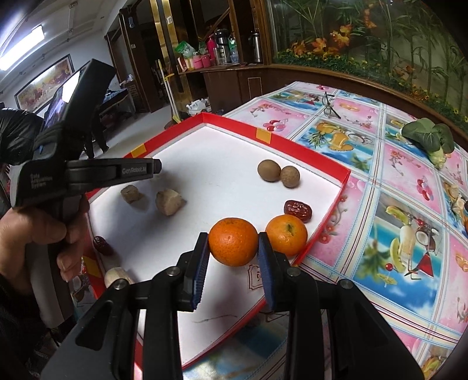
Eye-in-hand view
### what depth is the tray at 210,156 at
23.7 centimetres

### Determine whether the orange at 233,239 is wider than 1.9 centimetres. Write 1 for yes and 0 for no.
1

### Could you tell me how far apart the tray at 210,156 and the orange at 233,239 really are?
15.9 centimetres

